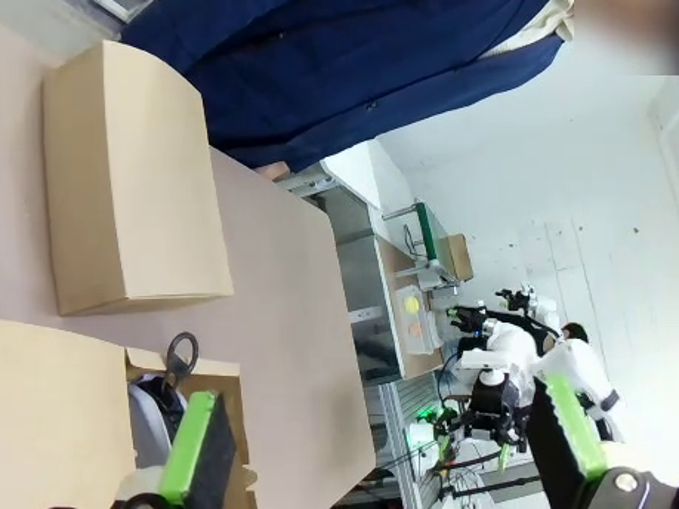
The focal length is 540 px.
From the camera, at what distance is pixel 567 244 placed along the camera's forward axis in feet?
11.96

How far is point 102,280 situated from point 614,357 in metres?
3.66

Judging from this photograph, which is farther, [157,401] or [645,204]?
[645,204]

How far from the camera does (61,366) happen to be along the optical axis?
1.033 ft

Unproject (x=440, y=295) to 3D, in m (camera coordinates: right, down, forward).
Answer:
(0.558, 0.226, 2.940)

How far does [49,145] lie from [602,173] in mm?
3968

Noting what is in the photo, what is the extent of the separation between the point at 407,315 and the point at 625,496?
2.29 meters

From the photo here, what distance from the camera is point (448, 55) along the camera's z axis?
2.366ft

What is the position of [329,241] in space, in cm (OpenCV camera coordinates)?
(-2.3, -2.8, 120.8)

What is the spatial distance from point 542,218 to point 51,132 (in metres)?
3.76

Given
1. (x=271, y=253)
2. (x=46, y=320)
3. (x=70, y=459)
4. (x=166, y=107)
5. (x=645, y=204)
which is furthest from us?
(x=645, y=204)

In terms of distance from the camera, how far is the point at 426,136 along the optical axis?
404.4 centimetres

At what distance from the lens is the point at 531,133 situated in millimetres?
3960

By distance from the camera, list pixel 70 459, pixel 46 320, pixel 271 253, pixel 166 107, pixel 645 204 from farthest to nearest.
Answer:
pixel 645 204
pixel 271 253
pixel 166 107
pixel 46 320
pixel 70 459

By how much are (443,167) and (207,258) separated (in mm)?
3821

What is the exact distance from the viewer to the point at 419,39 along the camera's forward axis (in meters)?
0.69

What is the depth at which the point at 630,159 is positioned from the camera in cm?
361.7

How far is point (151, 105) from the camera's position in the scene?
491 millimetres

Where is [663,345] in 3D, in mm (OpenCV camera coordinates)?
(2240, 629, 3211)

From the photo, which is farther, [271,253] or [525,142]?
[525,142]

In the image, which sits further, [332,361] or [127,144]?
[332,361]

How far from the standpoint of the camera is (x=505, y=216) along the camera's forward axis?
3.88 m

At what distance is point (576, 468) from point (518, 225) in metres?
3.95
